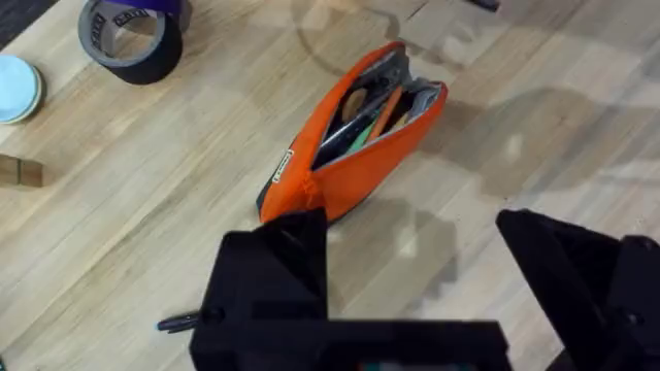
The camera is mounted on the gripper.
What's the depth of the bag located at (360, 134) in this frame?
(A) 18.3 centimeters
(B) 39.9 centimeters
B
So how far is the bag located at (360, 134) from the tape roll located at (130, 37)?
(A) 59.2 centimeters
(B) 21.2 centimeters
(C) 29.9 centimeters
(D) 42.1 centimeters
C
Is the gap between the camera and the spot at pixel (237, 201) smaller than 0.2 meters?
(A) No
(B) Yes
A
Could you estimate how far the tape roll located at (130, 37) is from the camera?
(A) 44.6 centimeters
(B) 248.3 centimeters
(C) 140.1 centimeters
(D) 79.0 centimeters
A
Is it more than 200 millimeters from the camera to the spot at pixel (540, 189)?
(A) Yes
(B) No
A
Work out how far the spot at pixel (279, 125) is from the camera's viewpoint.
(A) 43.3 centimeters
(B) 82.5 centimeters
A
